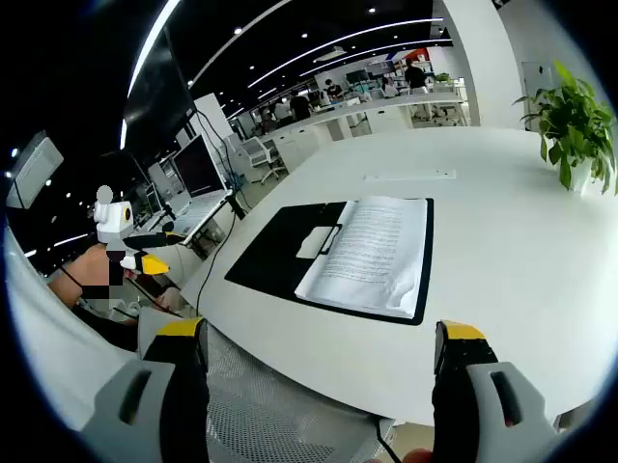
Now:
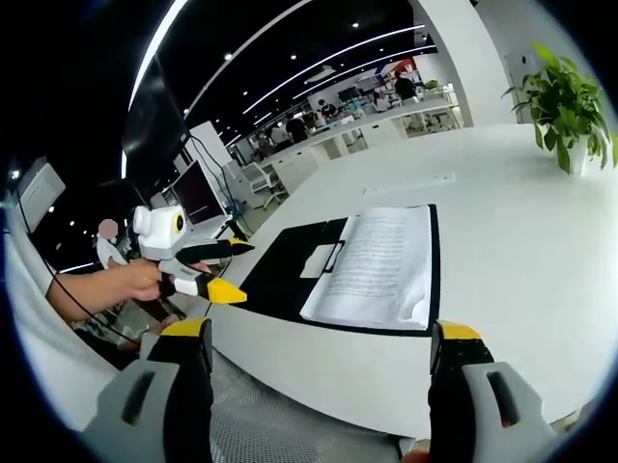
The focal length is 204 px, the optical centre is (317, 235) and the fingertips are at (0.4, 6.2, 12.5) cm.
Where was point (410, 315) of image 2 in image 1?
[399, 303]
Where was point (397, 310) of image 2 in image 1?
[387, 297]
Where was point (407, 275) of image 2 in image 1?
[400, 264]
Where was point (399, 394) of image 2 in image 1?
[384, 377]
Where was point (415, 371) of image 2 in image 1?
[400, 357]
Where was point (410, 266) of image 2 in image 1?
[403, 256]
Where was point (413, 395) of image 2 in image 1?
[398, 379]
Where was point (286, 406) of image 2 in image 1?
[272, 378]
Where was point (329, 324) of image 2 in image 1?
[322, 305]
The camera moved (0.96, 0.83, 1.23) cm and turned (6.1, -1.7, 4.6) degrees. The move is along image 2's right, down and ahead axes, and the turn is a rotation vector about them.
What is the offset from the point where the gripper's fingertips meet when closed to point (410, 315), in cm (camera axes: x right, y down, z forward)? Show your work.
Match in image 1: (399, 303)
Lens distortion: too large to triangulate
Depth by eye ≈ 24.2 cm
Right of the camera ≈ 12.7 cm
Down from the camera ≈ 10.9 cm
From the fingertips = (right, down, depth) − fingertips = (12.7, 10.9, 24.2) − (0.4, 6.2, 12.5) = (12.3, 4.7, 11.7) cm
Between the fingers? no
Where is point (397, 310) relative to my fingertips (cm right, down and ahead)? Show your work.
Match in image 1: (387, 297)
Lens distortion: small
With the camera's turn undone = (387, 297) rotated by (-6.1, 1.7, -4.6) degrees = (403, 316)
Disparity in x = 403 − 397 = 6 px, too small to triangulate
Depth by eye ≈ 26.2 cm
Right of the camera ≈ 11.4 cm
Down from the camera ≈ 10.6 cm
From the fingertips = (right, down, depth) − fingertips = (11.4, 10.6, 26.2) − (0.4, 6.2, 12.5) = (11.0, 4.4, 13.7) cm
Between the fingers? no
